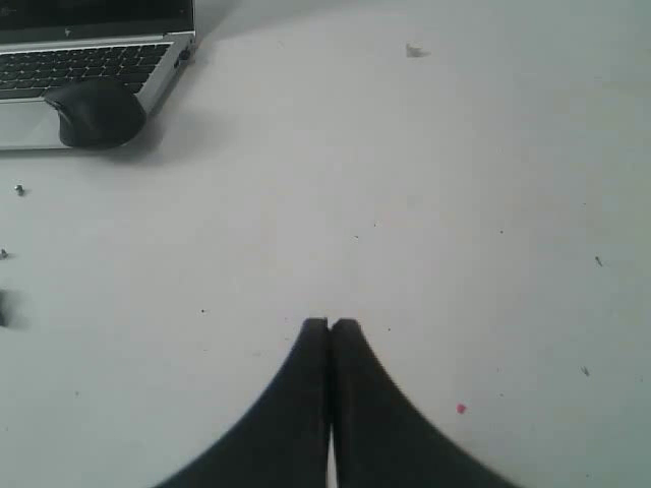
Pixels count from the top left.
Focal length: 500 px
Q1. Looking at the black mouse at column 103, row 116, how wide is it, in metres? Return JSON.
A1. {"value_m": 0.063}

